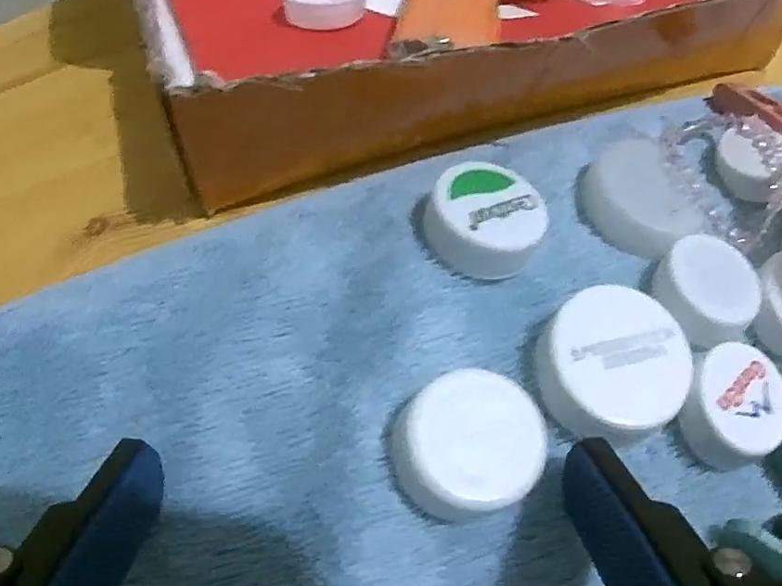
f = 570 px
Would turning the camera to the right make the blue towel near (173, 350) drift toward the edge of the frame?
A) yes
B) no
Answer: A) yes
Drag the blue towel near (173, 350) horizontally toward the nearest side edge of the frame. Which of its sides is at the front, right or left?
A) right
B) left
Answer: B) left
